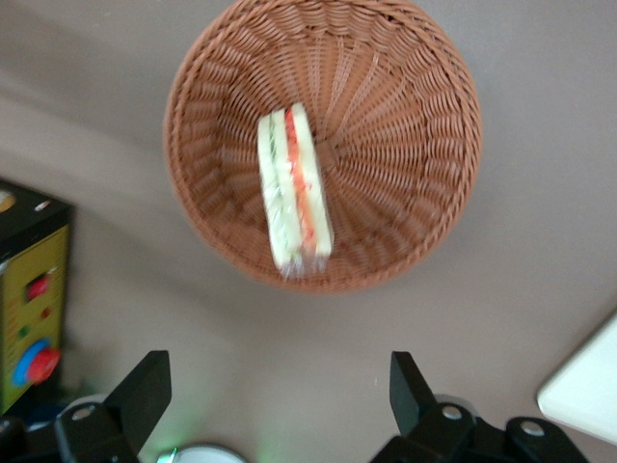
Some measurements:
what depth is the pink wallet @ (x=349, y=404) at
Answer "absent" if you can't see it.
absent
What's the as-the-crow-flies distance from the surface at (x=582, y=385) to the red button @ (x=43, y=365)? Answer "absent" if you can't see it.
70.8 cm.
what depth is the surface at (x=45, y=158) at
43.1 cm.
